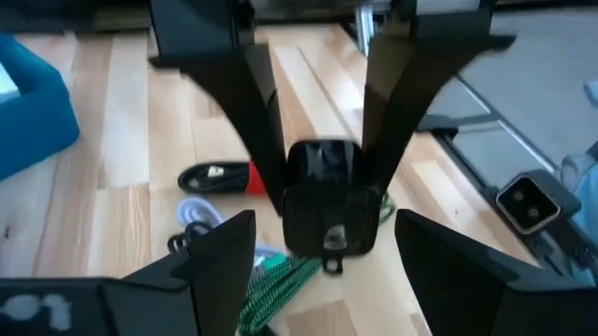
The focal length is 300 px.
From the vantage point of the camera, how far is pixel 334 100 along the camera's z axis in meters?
0.398

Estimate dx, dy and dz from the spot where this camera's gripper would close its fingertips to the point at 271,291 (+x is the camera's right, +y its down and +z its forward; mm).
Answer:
(-30, 61, 91)

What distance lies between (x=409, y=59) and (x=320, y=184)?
0.046m

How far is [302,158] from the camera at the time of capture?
11.3 centimetres

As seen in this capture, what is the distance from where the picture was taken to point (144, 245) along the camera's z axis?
240 mm

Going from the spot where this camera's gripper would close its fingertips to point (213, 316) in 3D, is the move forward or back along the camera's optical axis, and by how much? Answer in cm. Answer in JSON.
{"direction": "back", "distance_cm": 4.1}

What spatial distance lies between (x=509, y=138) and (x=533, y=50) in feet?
4.857

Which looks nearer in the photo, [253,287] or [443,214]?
[253,287]

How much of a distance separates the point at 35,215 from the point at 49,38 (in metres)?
0.309

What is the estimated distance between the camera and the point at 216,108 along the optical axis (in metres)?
0.359

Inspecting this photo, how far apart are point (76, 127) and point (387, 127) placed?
0.315 meters

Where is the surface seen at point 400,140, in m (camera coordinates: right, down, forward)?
(0.035, -0.011, 0.108)

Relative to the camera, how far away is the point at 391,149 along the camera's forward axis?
11.0 cm

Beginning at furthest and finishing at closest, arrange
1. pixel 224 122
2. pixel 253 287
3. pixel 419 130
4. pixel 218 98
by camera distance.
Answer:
pixel 419 130
pixel 224 122
pixel 253 287
pixel 218 98

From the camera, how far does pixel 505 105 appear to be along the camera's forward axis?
6.931 feet

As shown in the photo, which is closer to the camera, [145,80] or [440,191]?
[440,191]

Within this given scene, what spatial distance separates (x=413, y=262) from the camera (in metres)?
0.092

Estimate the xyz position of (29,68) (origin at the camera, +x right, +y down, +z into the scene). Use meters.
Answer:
(-0.256, -0.097, 0.283)

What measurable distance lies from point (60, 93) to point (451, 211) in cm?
37.8

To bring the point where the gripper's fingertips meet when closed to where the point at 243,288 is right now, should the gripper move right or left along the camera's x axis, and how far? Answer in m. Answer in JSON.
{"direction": "left", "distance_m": 0.027}

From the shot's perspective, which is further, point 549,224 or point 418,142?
point 418,142

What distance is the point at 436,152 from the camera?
0.354m

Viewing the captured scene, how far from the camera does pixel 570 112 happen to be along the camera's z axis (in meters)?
2.148

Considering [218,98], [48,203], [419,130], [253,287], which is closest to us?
[218,98]

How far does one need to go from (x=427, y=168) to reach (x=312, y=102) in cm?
16.2

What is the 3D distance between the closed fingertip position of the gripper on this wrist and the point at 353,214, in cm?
1.1

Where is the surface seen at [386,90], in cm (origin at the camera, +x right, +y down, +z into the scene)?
(2.9, -2.8, 10.3)
